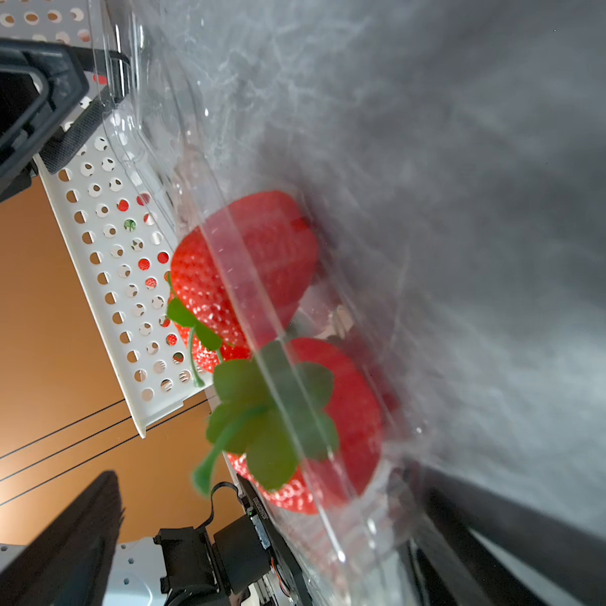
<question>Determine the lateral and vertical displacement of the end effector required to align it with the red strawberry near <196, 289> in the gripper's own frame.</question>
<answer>Left by 1.8 cm, up by 4.6 cm.</answer>
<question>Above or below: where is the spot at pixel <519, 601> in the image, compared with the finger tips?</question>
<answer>Below.</answer>
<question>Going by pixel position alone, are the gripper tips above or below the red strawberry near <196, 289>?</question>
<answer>Below.</answer>
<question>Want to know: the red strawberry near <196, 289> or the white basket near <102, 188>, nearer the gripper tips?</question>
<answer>The red strawberry.</answer>
